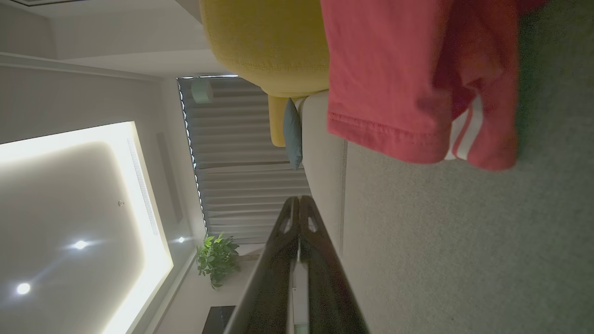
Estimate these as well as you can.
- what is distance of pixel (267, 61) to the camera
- Around 0.51 meters.
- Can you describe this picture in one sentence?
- A sideways view of a room shows red fabric on a grey sofa-like surface, with something yellow beside it, and a plant, grey curtains and a lit ceiling in the background.
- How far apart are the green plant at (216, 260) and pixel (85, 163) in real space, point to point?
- About 2.17 meters apart.
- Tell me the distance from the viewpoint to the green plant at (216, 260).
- About 3.59 meters from the camera.
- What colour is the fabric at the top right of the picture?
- Red with some white
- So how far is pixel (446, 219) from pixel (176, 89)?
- Approximately 4.05 meters.
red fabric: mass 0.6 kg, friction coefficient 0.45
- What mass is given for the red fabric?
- The mass given for the red fabric is 0.6 kg.
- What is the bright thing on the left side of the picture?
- It is a ceiling with a glowing light strip and small round lights.
